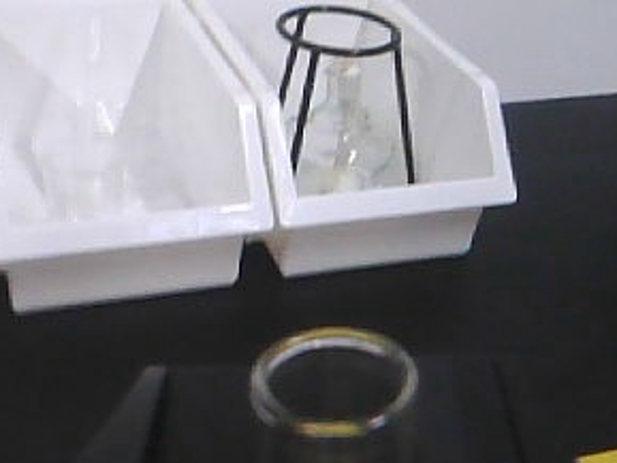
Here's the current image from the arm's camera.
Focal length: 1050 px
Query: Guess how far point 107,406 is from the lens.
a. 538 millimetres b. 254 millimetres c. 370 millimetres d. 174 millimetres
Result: a
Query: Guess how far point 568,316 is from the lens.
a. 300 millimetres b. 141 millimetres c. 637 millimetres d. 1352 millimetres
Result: c
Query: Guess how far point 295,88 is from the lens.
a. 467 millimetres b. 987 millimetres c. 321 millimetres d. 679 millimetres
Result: d
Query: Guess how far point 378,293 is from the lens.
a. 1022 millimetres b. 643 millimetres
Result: b
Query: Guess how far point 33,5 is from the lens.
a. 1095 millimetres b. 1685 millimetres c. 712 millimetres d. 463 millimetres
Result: c
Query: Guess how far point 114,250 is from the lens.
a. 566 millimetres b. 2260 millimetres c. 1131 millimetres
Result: a
